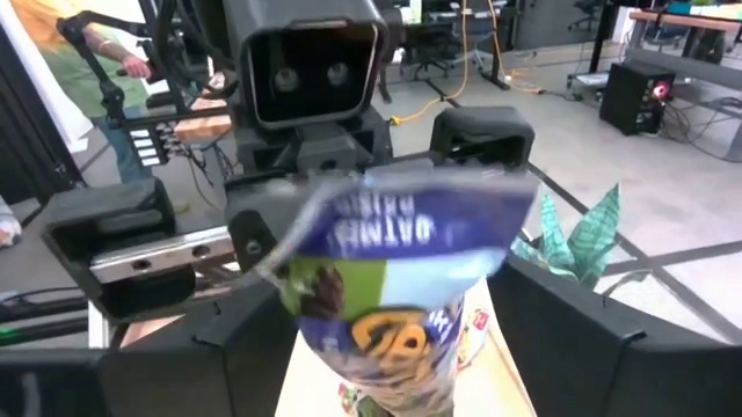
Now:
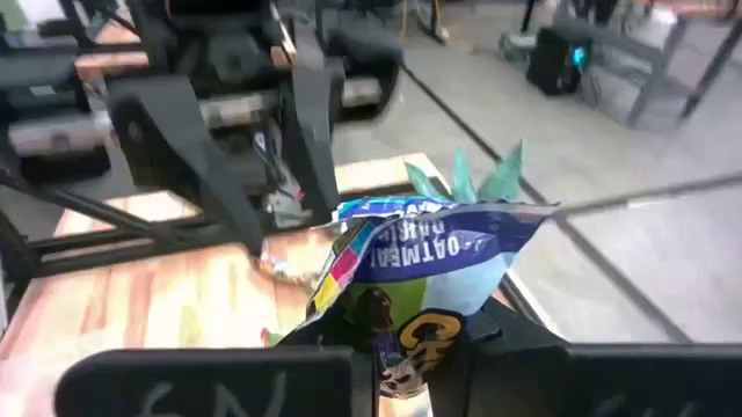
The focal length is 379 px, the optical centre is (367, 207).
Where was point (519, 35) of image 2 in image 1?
[588, 74]
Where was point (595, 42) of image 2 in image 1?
[677, 76]
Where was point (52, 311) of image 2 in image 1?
hidden
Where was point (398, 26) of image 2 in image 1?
[460, 74]
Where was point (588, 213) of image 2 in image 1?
[686, 260]
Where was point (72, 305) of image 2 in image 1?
hidden
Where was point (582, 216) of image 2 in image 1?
[680, 263]
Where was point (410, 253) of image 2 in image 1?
moved
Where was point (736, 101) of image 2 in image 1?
out of view
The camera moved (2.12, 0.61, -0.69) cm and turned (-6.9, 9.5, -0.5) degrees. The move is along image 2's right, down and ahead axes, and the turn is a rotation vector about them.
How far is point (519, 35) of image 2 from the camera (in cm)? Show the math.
Match in image 1: (588, 74)
Lens distortion: small
With the camera's turn undone = (588, 74) rotated by (6.9, -9.5, 0.5) degrees = (520, 35)
Shift in x = 520 − 519 = 1 px, too small to triangulate
Depth by eye ≈ 422.5 cm
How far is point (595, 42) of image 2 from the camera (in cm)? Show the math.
Match in image 1: (677, 76)
Lens distortion: small
With the camera's turn undone = (677, 76) rotated by (6.9, -9.5, 0.5) degrees = (596, 43)
Shift in x = 596 − 595 = 1 px, too small to triangulate
Depth by eye ≈ 301.0 cm
